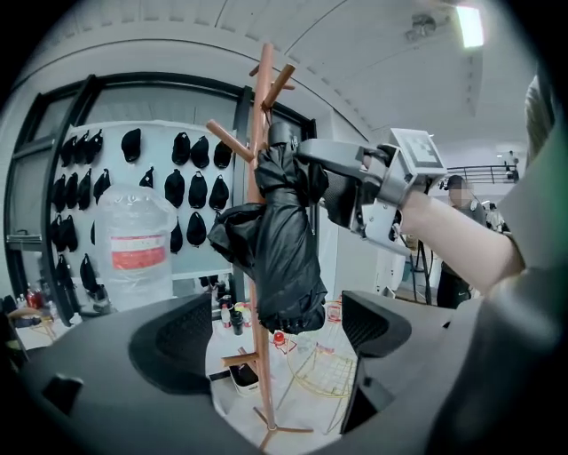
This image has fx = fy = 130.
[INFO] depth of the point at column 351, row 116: 149.2 cm
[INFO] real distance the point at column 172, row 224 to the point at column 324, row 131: 178.2 cm
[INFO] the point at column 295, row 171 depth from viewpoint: 16.9 cm
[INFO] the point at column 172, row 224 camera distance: 37.1 cm
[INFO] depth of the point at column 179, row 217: 83.4 cm
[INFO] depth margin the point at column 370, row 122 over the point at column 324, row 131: 25.6 cm
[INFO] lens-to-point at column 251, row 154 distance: 19.9 cm
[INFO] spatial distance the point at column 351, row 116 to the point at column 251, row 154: 223.6 cm
